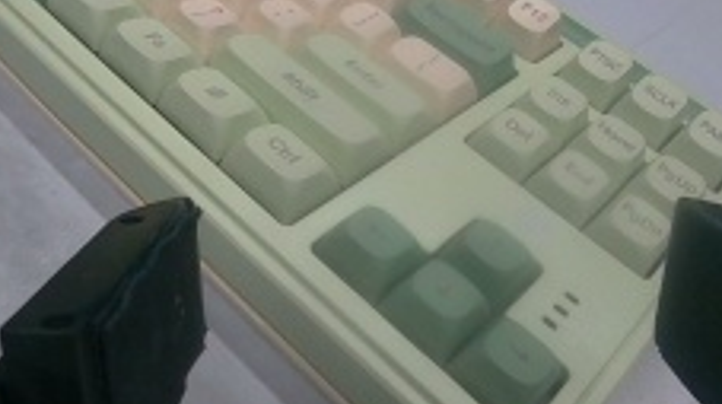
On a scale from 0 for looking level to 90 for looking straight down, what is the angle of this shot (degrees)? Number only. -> 44
